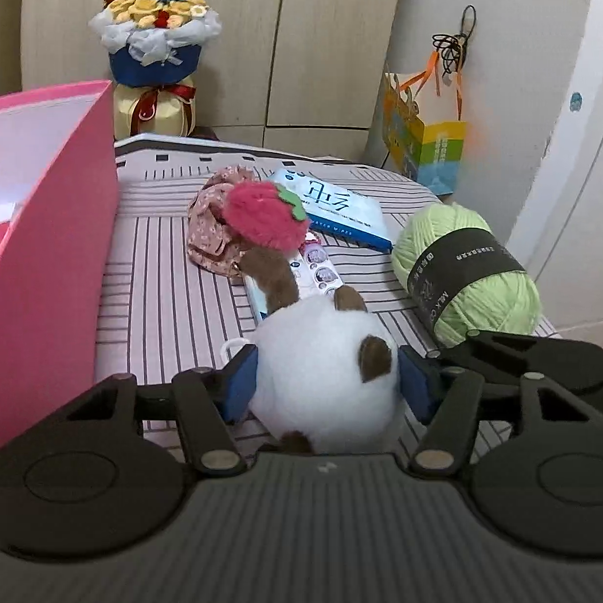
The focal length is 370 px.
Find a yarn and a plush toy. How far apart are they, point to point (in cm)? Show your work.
Yarn: pixel (504, 303), depth: about 20.3 cm
Plush toy: pixel (327, 394), depth: about 12.8 cm
Offset in the image plane: about 11.1 cm
Depth offset = 20.3 - 12.8 = 7.5 cm
Total distance = sqrt(offset in the image plane^2 + depth offset^2) = sqrt(11.1^2 + 7.5^2) = 13.4 cm
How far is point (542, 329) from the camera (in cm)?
27.9
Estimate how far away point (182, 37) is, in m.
0.55
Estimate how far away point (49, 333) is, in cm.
11.4
